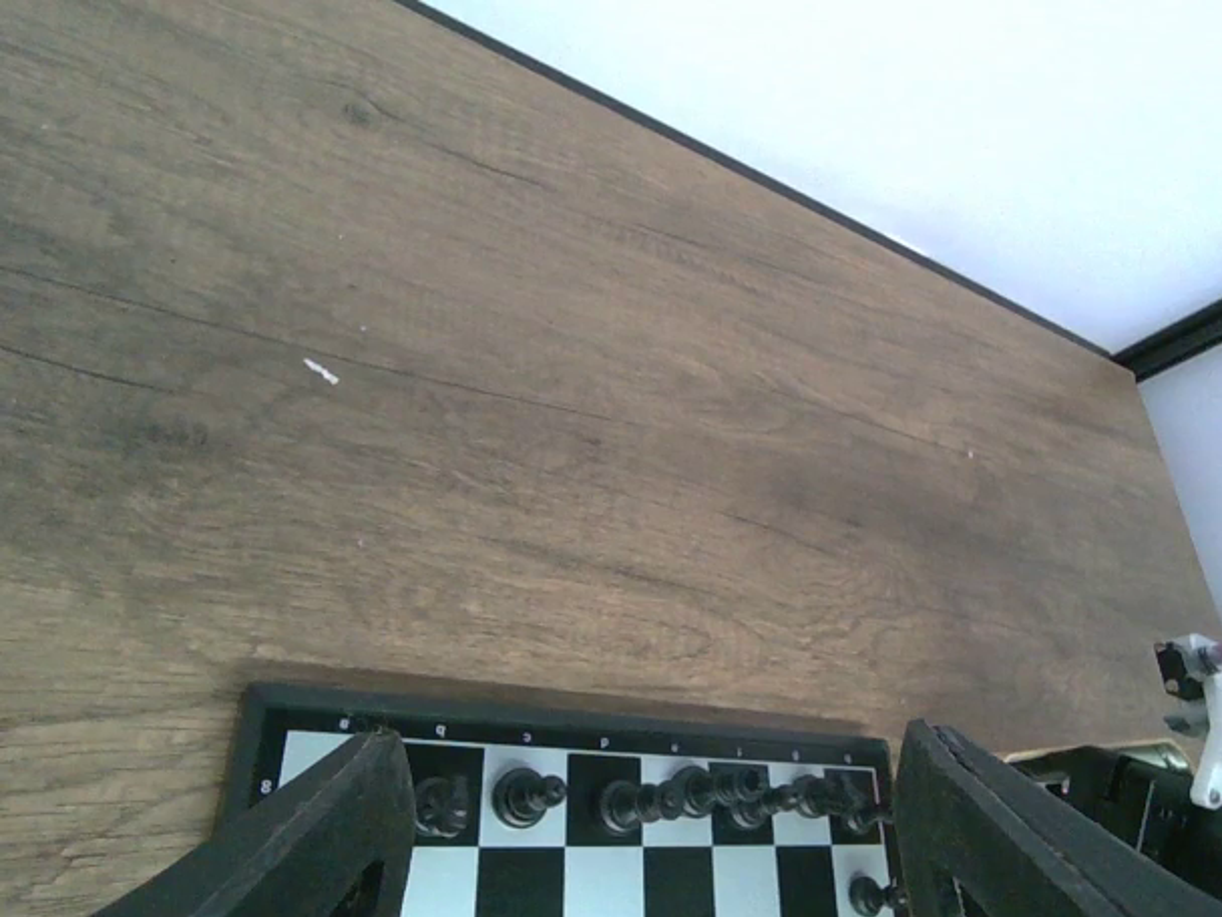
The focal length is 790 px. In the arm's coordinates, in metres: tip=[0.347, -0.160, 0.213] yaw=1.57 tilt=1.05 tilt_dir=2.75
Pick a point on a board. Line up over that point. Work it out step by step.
Board: at (690, 889)
Where the gripper would land: (308, 861)
Offset right in the image ≈ 0.133 m
Offset up in the image ≈ -0.007 m
Image right, in the arm's axes = (cos(yaw), sin(yaw)) = (cos(1.57), sin(1.57)) = (0.001, 1.000)
Image up, in the arm's axes = (-sin(yaw), cos(yaw)) = (-1.000, 0.001)
Move = offset right × image right + offset up × image up = 0.133 × (0.001, 1.000) + (-0.007) × (-1.000, 0.001) = (0.007, 0.133) m
Goal = tip + move = (0.347, -0.160) + (0.007, 0.133) = (0.354, -0.027) m
Length of the move = √(0.007² + 0.133²) = 0.133 m
Already lined up (within 0.02 m)? 0.133 ≥ 0.02, so no
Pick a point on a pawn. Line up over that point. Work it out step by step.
Pawn: at (525, 795)
Where the gripper would land: (308, 861)
Offset right in the image ≈ 0.057 m
Offset up in the image ≈ 0.020 m
Image right, in the arm's axes = (cos(yaw), sin(yaw)) = (cos(1.57), sin(1.57)) = (0.001, 1.000)
Image up, in the arm's axes = (-sin(yaw), cos(yaw)) = (-1.000, 0.001)
Move = offset right × image right + offset up × image up = 0.057 × (0.001, 1.000) + 0.020 × (-1.000, 0.001) = (-0.020, 0.057) m
Goal = tip + move = (0.347, -0.160) + (-0.020, 0.057) = (0.327, -0.103) m
Length of the move = √((-0.020)² + 0.057²) = 0.060 m
Already lined up (within 0.02 m)? 0.060 ≥ 0.02, so no
